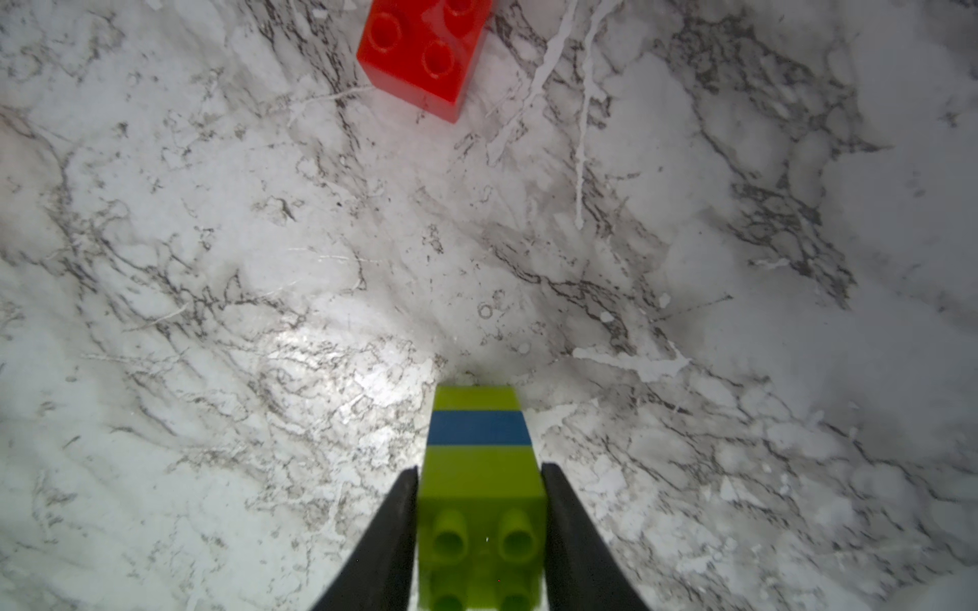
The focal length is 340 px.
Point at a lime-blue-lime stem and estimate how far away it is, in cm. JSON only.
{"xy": [479, 428], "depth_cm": 10.6}
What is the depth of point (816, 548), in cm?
16.0
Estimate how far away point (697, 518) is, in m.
0.15
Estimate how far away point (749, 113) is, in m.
0.13
